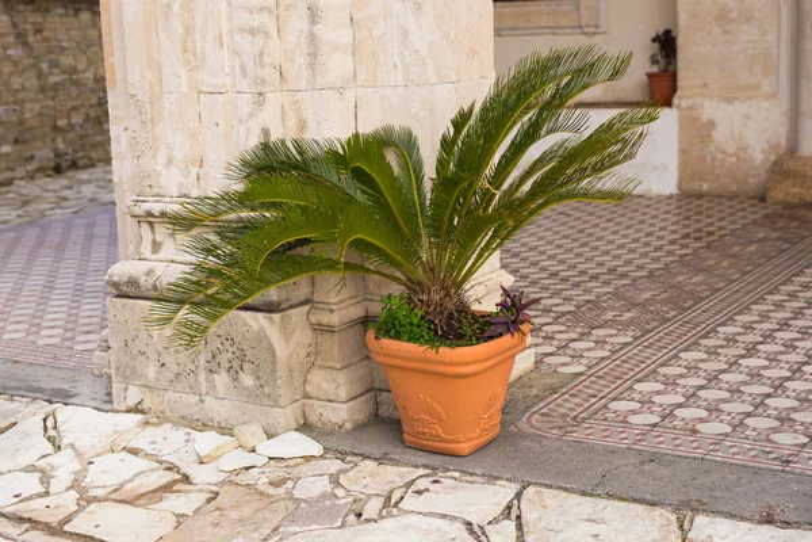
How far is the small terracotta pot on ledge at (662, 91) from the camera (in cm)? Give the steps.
Opposite edges: (662, 70), (662, 106)
Real span ≈ 32.7 cm
Span in the image = 106 − 70 = 36 px
Focal length ≈ 1220 px
Depth = focal length × real span ÷ span in the image = 1220 × 32.7 ÷ 36 = 1108.2 cm
